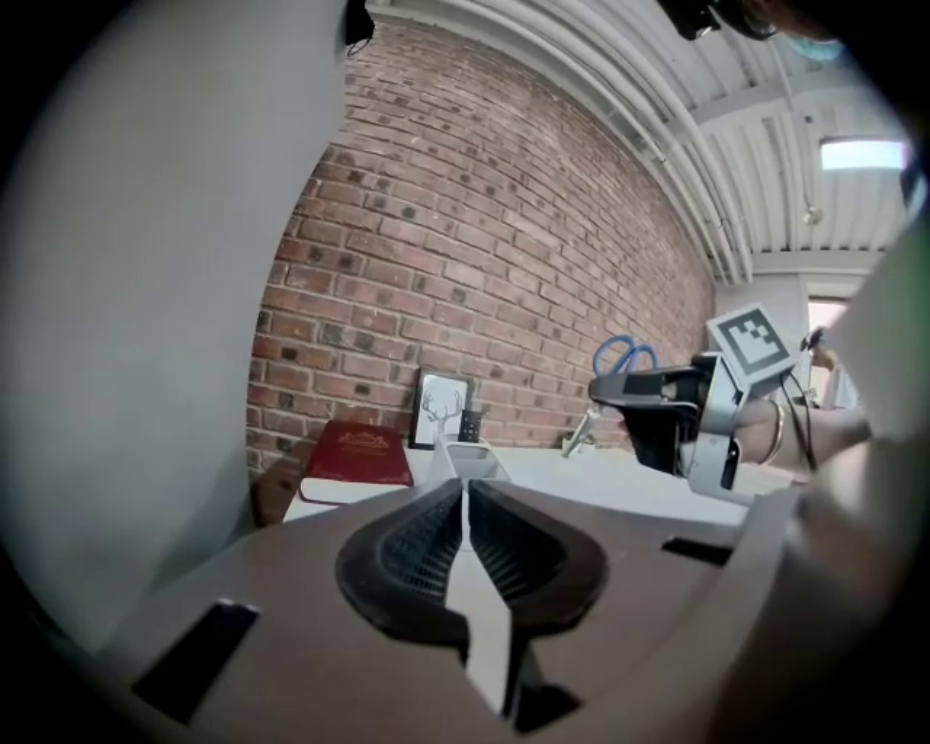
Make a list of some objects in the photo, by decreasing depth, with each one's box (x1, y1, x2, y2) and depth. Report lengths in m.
framed deer picture: [408, 368, 474, 449]; 0.563 m
white plastic container: [429, 436, 512, 481]; 0.361 m
red book: [305, 421, 413, 485]; 0.337 m

